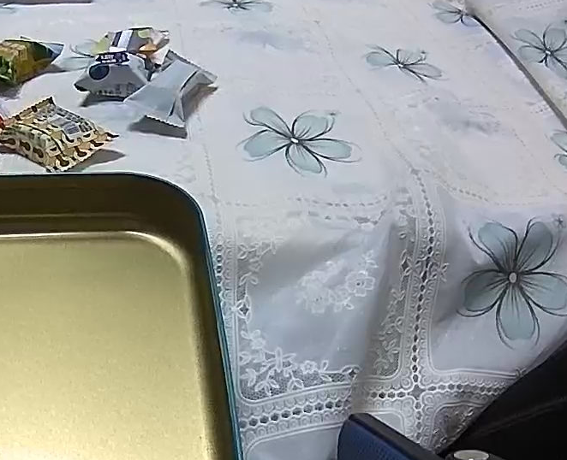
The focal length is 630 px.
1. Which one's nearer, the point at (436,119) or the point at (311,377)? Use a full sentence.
From the camera's viewpoint, the closer of the point at (436,119) and the point at (311,377) is the point at (311,377).
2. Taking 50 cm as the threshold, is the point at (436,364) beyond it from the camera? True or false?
False.
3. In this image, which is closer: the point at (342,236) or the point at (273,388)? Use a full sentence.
Comparing the point at (342,236) with the point at (273,388), the nearer to the camera is the point at (273,388).
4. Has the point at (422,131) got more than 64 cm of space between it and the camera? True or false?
False.
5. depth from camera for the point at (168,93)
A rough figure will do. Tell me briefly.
The point at (168,93) is at a depth of 41 cm.
